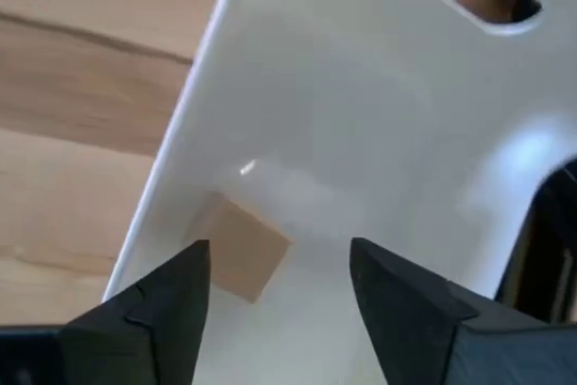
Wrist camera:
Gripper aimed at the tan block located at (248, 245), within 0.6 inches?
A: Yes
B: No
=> B: No
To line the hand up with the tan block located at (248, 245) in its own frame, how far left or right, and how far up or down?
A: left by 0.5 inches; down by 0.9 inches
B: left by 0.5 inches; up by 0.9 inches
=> A: left by 0.5 inches; down by 0.9 inches
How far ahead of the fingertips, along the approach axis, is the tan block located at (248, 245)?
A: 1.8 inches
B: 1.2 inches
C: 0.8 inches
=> A: 1.8 inches
